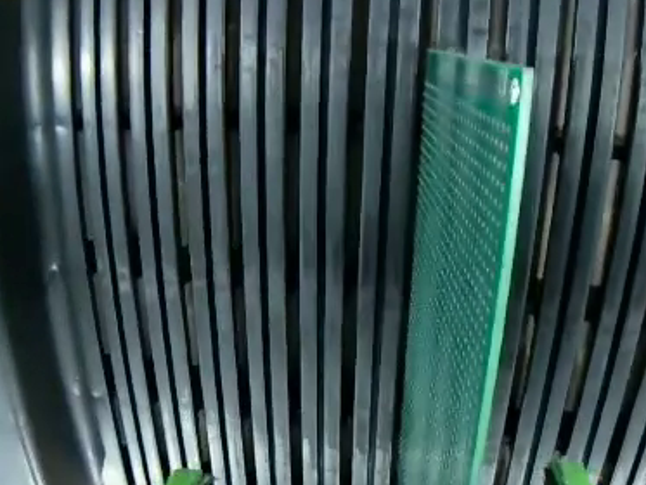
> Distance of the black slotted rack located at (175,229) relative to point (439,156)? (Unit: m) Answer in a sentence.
The direct distance between point (439,156) and the black slotted rack located at (175,229) works out to 0.081 metres.
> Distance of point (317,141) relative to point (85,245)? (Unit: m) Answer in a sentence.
The direct distance between point (85,245) and point (317,141) works out to 0.079 metres.
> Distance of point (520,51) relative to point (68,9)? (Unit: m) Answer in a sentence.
The direct distance between point (68,9) and point (520,51) works out to 0.119 metres.
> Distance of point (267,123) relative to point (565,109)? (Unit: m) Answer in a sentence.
The direct distance between point (565,109) and point (267,123) works out to 0.073 metres.
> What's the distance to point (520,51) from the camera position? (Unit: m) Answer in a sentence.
In this image, the depth of point (520,51) is roughly 0.135 metres.
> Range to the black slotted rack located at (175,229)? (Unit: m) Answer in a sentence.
From the lens, the black slotted rack located at (175,229) is about 0.172 metres away.
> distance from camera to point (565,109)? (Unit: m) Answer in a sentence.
Point (565,109) has a depth from the camera of 0.140 metres.
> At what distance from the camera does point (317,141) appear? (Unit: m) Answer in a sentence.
The z-distance from the camera to point (317,141) is 0.154 metres.
